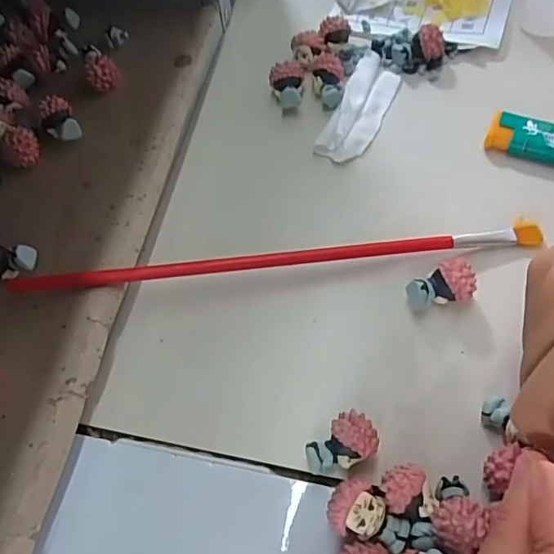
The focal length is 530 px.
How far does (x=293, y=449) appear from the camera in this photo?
8.67 inches

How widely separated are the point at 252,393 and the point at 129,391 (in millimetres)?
56

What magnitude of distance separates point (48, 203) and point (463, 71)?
0.246m

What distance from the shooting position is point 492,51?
12.35 inches

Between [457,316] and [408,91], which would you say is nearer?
[457,316]

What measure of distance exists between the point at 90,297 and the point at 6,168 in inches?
3.92

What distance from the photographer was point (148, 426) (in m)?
0.231

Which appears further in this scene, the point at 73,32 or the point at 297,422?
the point at 73,32

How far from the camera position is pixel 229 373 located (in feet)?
0.786

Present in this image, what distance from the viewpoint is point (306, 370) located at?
0.235 meters

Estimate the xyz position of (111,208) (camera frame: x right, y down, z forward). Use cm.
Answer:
(-8.4, -3.4, 26.8)

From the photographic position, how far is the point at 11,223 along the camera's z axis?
0.875ft

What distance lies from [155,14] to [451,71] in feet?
0.614

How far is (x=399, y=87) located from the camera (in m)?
0.312

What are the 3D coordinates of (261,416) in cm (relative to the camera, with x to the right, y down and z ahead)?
(-0.7, 6.0, 22.8)

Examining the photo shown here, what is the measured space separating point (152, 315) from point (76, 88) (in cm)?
15.3

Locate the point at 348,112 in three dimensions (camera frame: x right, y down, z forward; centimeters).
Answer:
(4.0, -9.2, 29.8)

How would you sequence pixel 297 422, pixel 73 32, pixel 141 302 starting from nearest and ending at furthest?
1. pixel 297 422
2. pixel 141 302
3. pixel 73 32

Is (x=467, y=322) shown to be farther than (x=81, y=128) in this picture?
No

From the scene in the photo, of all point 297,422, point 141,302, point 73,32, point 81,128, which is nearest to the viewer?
point 297,422

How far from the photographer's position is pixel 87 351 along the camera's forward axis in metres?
0.231

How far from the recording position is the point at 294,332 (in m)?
0.245

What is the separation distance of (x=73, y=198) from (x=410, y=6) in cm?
24.4
